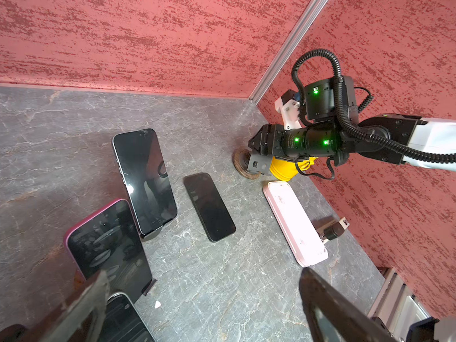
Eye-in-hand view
(1) Nudging the pink-rimmed phone at pixel [102, 241] so it sits further from the image's vertical centre line means moving it which way, right or left?
Solution: left
(2) Counting pixel columns from the left edge, does the dark phone at pixel [210, 208] sit in a lower-numbered column than the pink-rimmed phone at pixel [102, 241]?
Solution: no
(3) Moving the pink case at pixel [303, 240] the least distance sideways to touch a side border, which border, right or left, would it touch?
Solution: right
